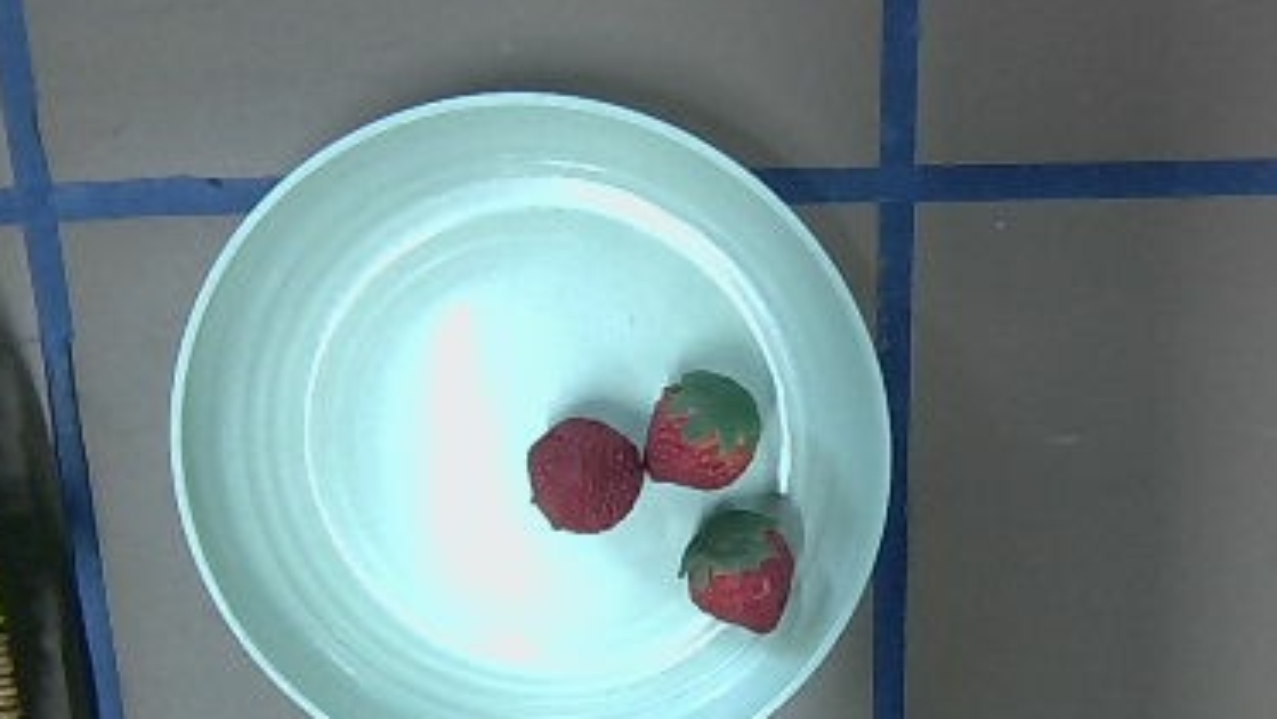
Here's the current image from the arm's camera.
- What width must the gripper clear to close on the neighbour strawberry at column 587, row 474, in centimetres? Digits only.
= 3.1
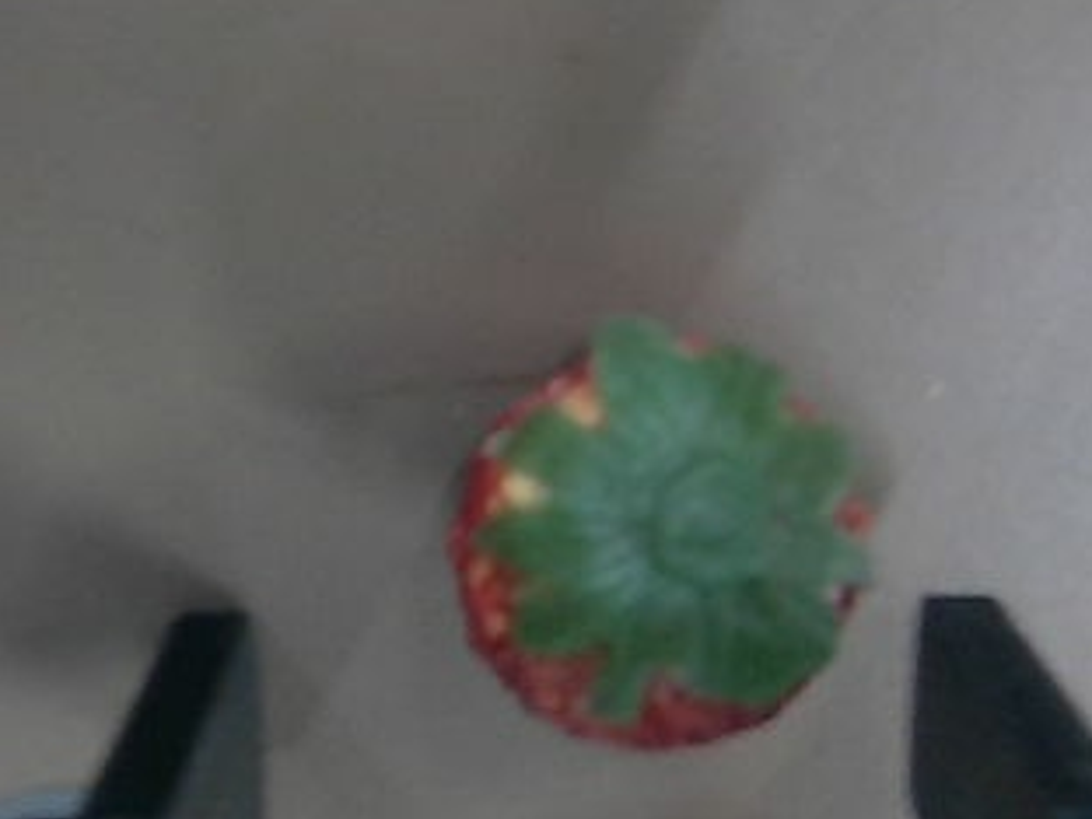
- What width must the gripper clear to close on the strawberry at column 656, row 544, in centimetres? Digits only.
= 3.1
